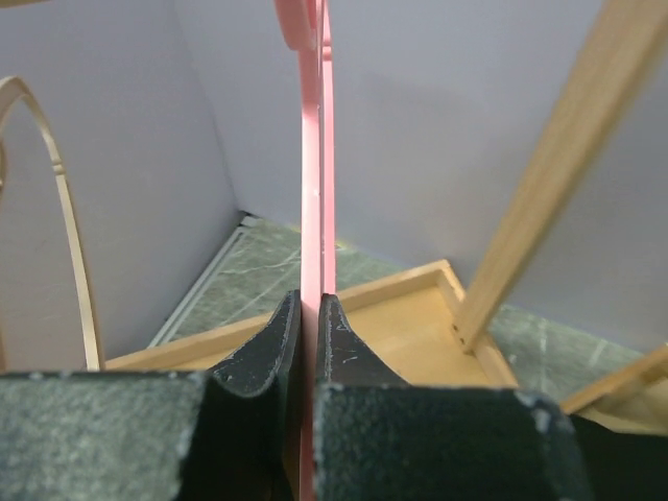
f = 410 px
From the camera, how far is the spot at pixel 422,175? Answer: 57.1 cm
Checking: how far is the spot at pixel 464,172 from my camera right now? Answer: 53.6 cm
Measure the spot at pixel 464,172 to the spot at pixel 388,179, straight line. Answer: 11.2 cm
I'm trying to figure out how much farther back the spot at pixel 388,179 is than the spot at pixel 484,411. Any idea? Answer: 56.9 cm
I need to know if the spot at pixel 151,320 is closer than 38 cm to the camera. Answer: No
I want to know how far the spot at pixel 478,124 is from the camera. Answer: 47.9 cm
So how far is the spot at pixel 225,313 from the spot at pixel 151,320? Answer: 12.5 cm
